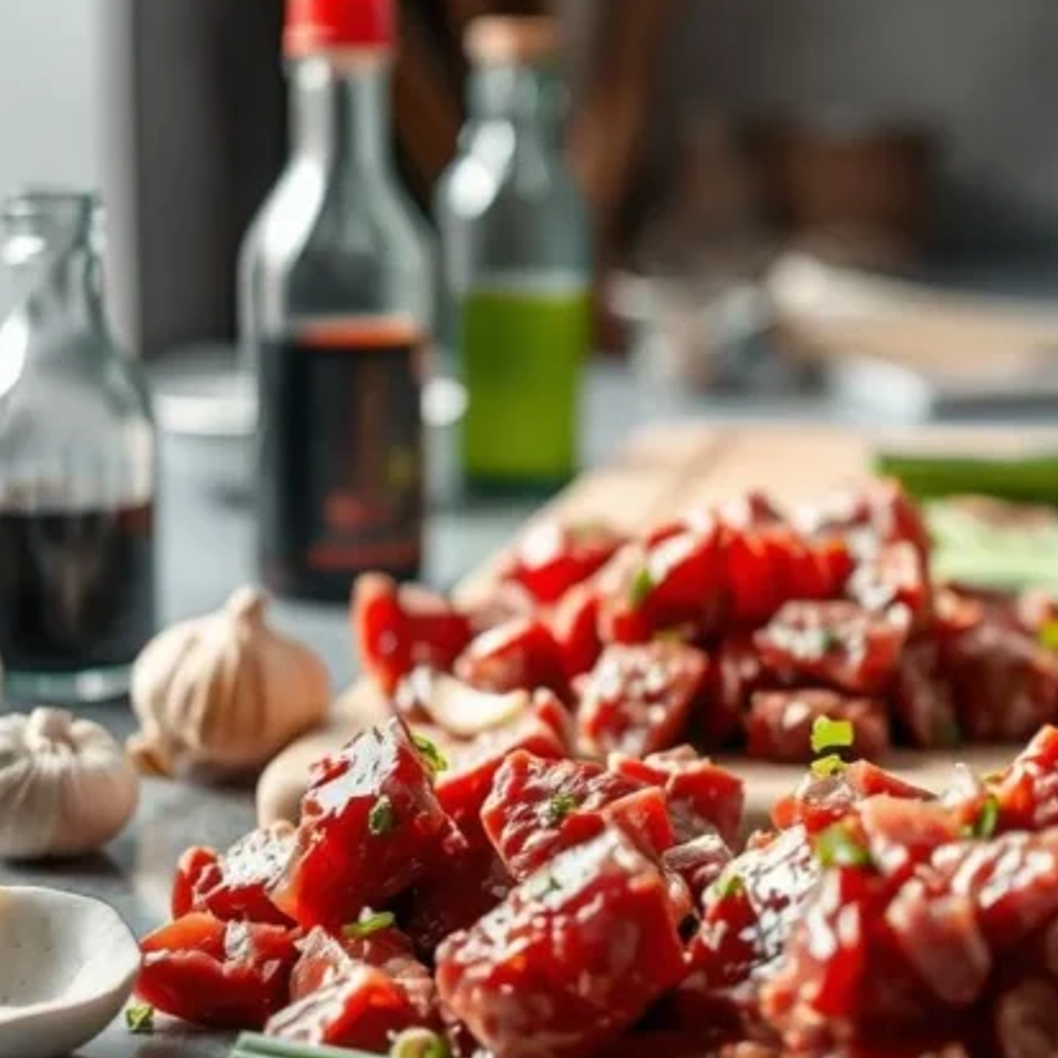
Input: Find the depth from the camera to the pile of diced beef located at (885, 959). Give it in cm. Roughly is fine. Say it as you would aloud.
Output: eighty-four centimetres
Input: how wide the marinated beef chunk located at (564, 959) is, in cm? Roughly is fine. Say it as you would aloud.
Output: four centimetres
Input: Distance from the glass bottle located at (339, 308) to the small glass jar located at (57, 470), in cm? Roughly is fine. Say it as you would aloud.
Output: twenty-one centimetres
